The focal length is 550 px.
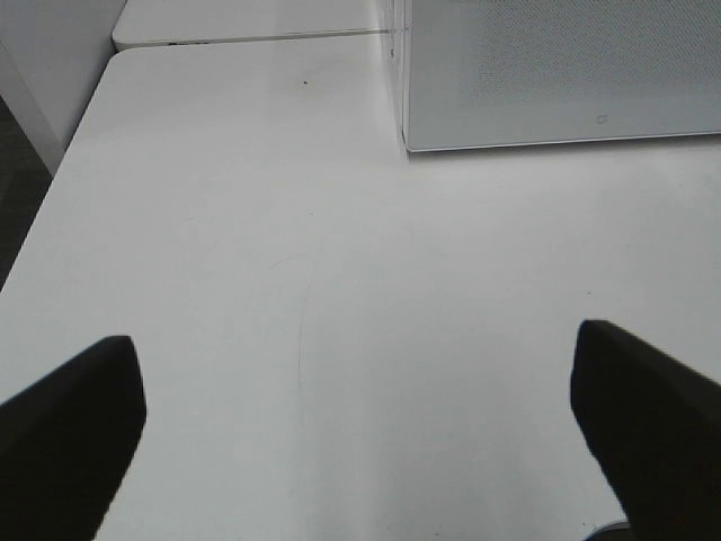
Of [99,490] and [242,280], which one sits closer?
[99,490]

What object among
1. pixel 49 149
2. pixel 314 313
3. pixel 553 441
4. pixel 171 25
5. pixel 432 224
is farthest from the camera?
pixel 171 25

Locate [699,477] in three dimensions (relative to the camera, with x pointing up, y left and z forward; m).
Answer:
(-0.034, -0.050, 0.082)

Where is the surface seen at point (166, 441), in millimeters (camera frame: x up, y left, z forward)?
(-128, 126, 368)

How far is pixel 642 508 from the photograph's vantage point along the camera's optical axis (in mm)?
99

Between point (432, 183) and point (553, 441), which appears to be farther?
point (432, 183)

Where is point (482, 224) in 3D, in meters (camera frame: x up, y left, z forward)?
(0.018, -0.107, 0.479)

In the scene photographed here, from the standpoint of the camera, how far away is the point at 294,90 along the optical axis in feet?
2.068

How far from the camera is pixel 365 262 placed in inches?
18.09

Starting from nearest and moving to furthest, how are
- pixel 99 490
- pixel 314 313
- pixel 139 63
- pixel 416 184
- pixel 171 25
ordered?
pixel 99 490 < pixel 314 313 < pixel 416 184 < pixel 139 63 < pixel 171 25

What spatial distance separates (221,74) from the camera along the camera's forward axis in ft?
2.167

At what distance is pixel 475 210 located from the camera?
49.1 cm

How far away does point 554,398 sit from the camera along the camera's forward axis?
0.373 m

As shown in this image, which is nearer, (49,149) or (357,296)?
(357,296)

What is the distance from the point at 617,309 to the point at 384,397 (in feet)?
0.613

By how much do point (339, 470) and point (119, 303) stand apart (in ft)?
0.733

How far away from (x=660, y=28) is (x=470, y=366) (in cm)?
31.1

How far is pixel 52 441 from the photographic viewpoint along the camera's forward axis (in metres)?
0.089

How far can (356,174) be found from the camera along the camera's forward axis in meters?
0.533

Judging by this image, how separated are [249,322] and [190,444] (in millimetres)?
96

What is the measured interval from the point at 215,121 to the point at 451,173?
262 mm

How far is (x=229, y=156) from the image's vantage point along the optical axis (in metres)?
0.560
